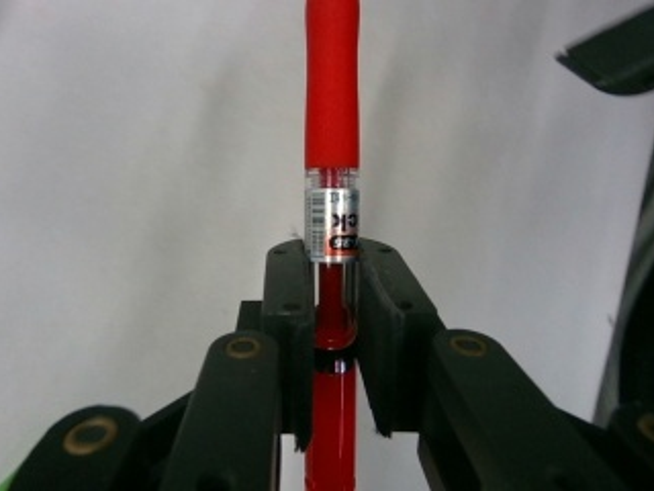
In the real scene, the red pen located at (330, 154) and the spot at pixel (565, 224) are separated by 14.4 cm, point to point.
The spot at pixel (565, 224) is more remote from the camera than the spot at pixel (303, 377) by 12.1 cm.
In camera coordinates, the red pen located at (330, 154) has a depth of 8.4 cm.
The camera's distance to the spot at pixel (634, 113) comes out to 20.6 cm.
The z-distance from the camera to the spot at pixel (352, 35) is 8.3 cm.
